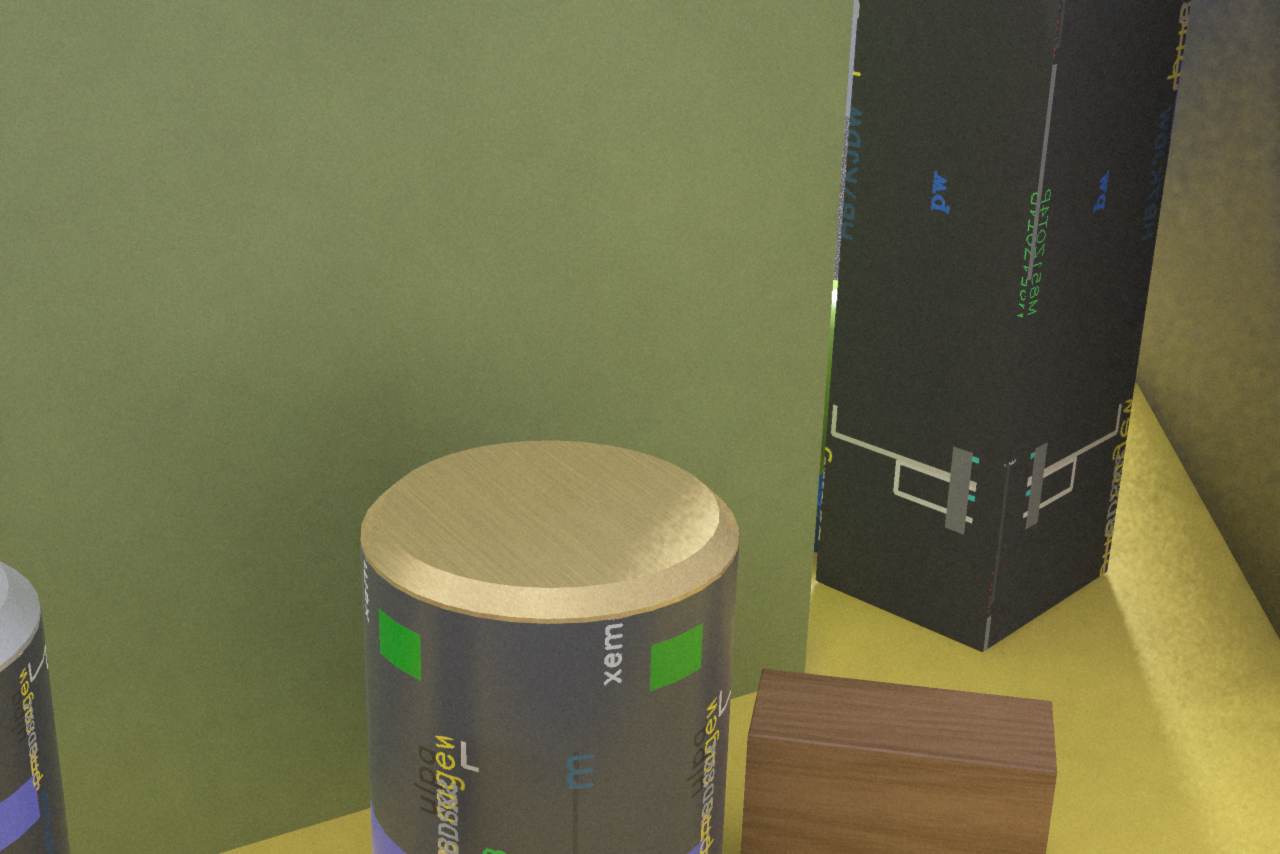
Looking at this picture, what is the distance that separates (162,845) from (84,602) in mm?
68

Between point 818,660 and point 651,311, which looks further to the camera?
point 818,660

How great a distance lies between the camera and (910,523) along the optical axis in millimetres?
522

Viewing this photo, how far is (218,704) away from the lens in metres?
0.406

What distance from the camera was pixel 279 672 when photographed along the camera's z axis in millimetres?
411

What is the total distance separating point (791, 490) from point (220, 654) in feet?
0.518

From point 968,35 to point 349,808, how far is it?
253mm

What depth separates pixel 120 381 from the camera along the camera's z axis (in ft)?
1.201

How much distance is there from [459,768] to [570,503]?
56 millimetres

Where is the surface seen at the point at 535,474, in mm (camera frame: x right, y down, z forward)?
(-21, 10, 360)

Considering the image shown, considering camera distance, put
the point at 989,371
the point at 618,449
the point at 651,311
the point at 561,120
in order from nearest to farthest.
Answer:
1. the point at 618,449
2. the point at 561,120
3. the point at 651,311
4. the point at 989,371

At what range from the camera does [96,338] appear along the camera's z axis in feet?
1.182

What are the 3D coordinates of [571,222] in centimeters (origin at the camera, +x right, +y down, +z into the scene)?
(-1.6, -4.7, 40.9)

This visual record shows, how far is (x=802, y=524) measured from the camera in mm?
480

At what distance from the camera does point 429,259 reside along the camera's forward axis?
1.290 feet

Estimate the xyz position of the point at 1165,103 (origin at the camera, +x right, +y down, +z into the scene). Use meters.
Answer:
(0.149, -0.092, 0.501)

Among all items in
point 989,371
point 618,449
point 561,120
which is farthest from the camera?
point 989,371

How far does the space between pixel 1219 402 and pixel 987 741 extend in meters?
0.227

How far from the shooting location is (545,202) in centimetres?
40.3

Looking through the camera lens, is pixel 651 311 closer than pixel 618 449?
No

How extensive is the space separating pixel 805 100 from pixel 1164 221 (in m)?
0.244

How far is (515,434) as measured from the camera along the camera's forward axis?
0.422 meters

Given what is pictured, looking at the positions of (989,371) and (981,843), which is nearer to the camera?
(981,843)
